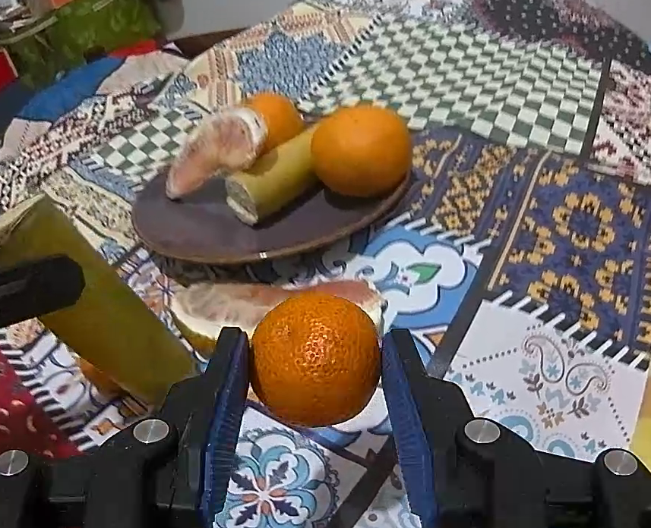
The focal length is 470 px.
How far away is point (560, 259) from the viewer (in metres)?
0.238

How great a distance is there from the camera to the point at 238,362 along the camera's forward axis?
4.09 inches

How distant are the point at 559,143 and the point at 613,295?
5.87 inches

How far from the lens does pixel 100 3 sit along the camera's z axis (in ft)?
4.376

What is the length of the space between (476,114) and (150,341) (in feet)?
0.978

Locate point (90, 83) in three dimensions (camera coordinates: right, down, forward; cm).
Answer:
(-56.6, -43.0, 97.3)

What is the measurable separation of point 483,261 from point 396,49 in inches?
12.67

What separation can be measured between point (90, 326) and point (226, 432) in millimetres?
102

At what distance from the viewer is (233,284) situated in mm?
260

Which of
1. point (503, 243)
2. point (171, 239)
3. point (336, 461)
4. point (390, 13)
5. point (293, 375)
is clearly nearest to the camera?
point (293, 375)

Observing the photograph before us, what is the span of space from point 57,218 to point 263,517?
0.139 m

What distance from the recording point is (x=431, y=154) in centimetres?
32.9

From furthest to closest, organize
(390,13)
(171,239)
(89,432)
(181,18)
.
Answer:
(181,18), (390,13), (171,239), (89,432)

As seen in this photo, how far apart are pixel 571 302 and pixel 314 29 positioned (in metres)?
0.448

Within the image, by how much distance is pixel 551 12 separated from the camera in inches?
18.20

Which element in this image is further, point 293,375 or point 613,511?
point 293,375

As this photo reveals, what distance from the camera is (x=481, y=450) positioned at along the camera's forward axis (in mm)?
72

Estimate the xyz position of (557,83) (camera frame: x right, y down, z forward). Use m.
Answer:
(0.215, -0.162, 0.371)

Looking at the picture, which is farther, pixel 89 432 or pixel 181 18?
pixel 181 18

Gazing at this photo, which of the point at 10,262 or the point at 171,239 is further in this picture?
the point at 171,239

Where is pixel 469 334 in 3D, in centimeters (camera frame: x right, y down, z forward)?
(6.8, 3.4, 21.3)

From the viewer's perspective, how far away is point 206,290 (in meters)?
0.257

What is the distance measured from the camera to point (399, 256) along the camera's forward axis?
0.256 metres
